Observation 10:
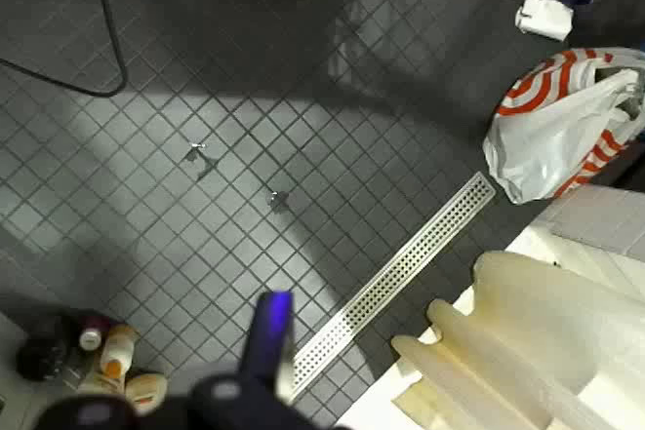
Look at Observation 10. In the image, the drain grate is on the right.
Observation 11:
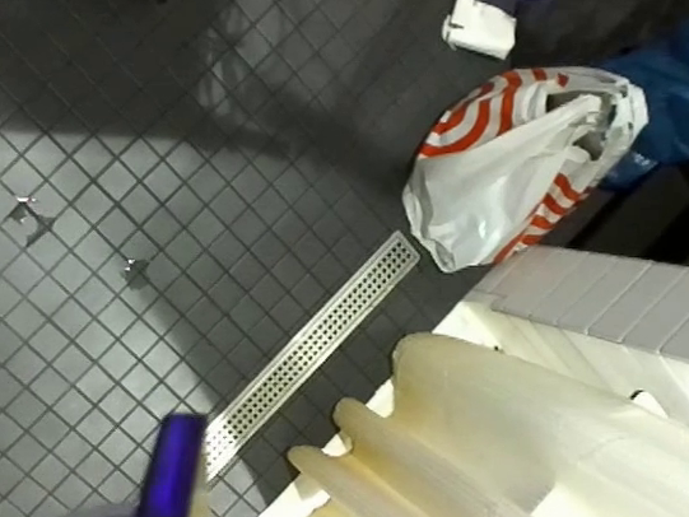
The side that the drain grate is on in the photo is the left.
